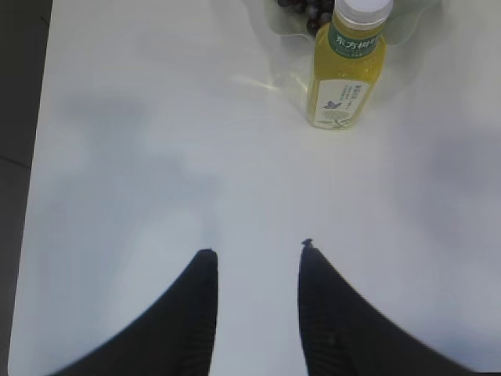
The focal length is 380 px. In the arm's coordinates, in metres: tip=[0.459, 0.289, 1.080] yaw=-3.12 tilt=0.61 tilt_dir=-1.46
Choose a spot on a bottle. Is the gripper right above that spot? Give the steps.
Bottle: at (350, 47)
Going straight down, the gripper lands at: (271, 272)
Offset right in the picture ≈ 0.065 m
Offset up in the picture ≈ 0.175 m
Picture right, in the arm's axes = (cos(yaw), sin(yaw)) = (cos(-3.12), sin(-3.12)) = (-1.000, -0.022)
Picture up, in the arm's axes = (-sin(yaw), cos(yaw)) = (0.022, -1.000)
Move = offset right · picture right + offset up · picture up = 0.065 · (-1.000, -0.022) + 0.175 · (0.022, -1.000) = (-0.061, -0.176) m
Target = tip + move = (0.459, 0.289) + (-0.061, -0.176) = (0.398, 0.113) m
Length of the move = √((-0.061)² + (-0.176)²) = 0.186 m
Lined up (within 0.02 m)? 0.186 ≥ 0.02, so no
